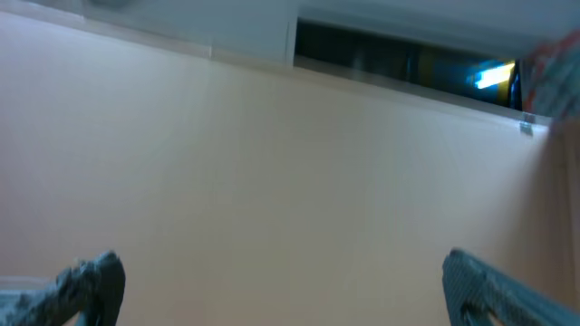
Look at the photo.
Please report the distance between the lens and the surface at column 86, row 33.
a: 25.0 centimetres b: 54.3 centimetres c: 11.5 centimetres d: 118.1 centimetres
b: 54.3 centimetres
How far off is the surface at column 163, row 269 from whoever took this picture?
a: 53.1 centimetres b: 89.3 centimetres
a: 53.1 centimetres
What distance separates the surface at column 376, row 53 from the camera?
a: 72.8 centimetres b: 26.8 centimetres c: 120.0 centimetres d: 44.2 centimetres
c: 120.0 centimetres
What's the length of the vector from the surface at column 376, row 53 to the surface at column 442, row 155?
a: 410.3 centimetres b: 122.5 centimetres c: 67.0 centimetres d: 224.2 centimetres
c: 67.0 centimetres
